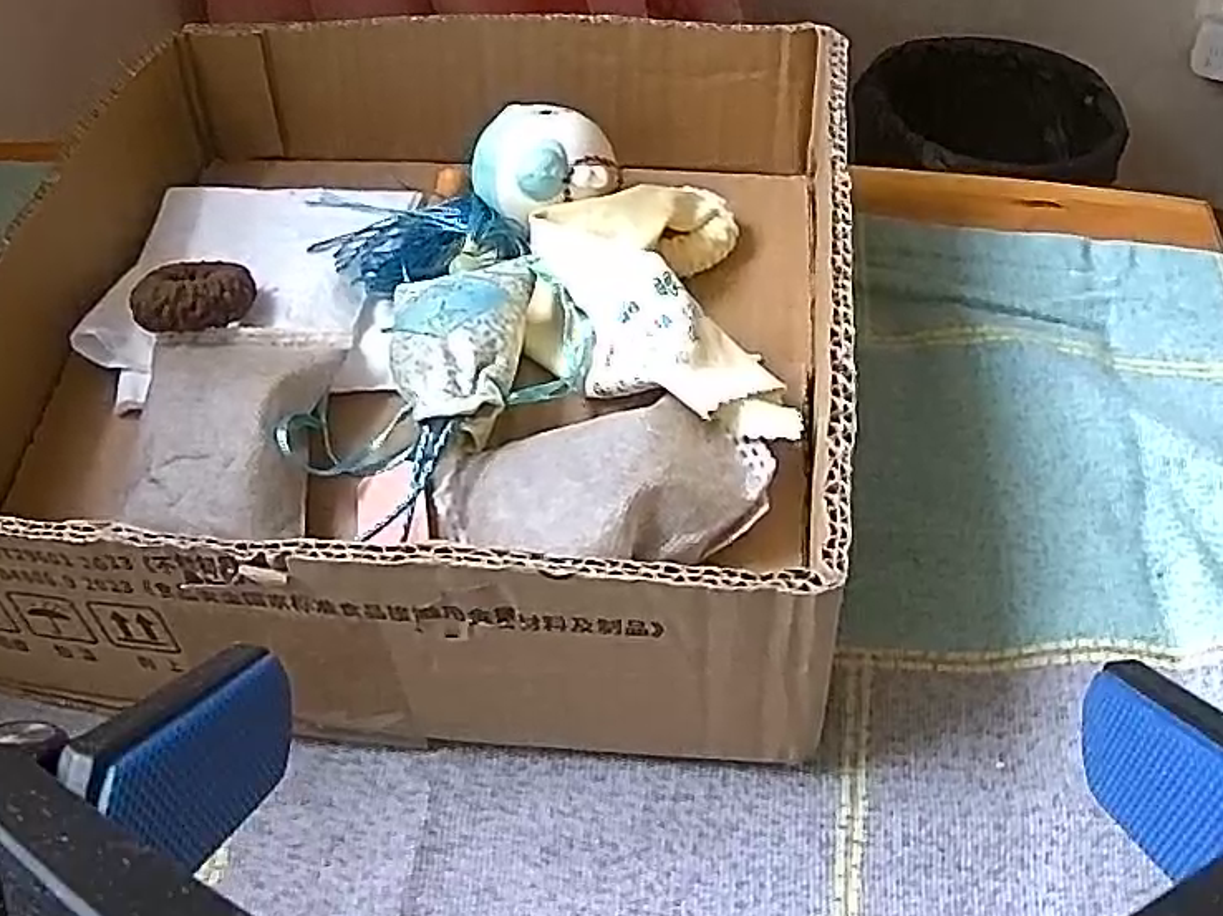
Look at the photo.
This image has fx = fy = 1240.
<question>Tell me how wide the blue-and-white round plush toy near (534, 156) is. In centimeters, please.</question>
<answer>Close to 4.8 cm.</answer>
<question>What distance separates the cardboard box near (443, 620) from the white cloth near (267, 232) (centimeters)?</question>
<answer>Roughly 21.0 cm.</answer>
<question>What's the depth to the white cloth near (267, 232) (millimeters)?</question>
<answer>Looks like 414 mm.</answer>
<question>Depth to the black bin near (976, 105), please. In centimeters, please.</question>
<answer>I'd say 119.1 cm.</answer>
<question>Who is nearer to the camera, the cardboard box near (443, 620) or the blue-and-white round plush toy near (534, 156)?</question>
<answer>The cardboard box, I think.</answer>
